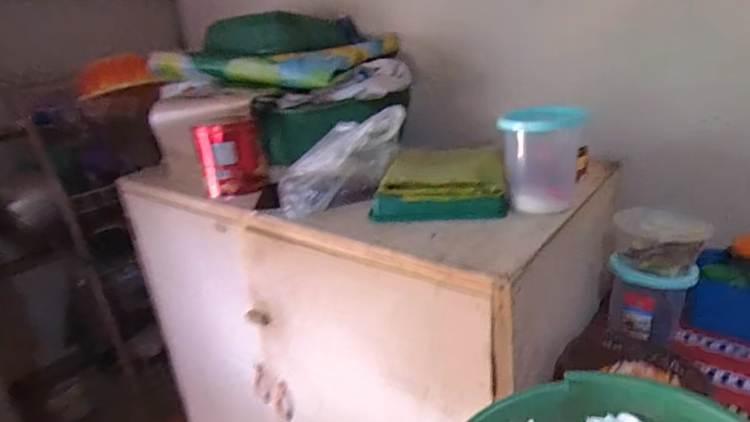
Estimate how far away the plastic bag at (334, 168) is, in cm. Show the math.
Edge pixels: (283, 215), (403, 106)
True size ~ 31.4 cm
Size in the image = sqrt((403 - 283)**2 + (215 - 106)**2) = 162 px
Focal length ~ 460 px
Depth = focal length * true size / size in the image = 460 * 31.4 / 162 = 89.2 cm
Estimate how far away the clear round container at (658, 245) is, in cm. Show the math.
Edge pixels: (615, 215), (710, 238)
True size ~ 17.7 cm
Size in the image = sqrt((710 - 615)**2 + (238 - 215)**2) = 98 px
Depth = focal length * true size / size in the image = 460 * 17.7 / 98 = 83.1 cm
